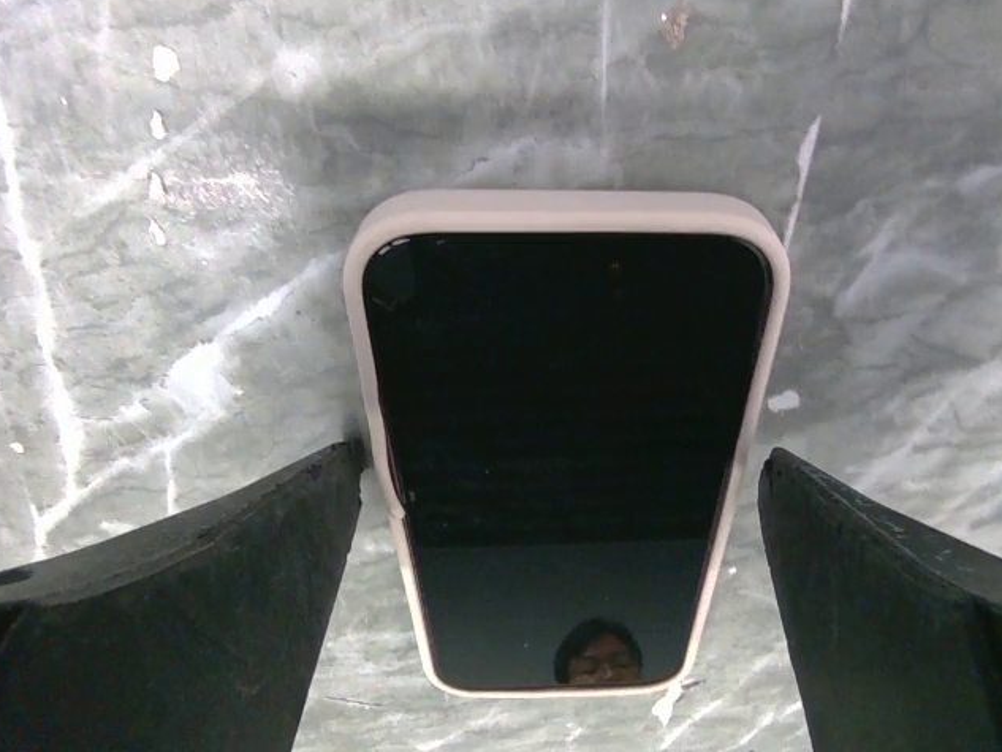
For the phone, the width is 76 mm.
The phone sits 119 mm from the camera.
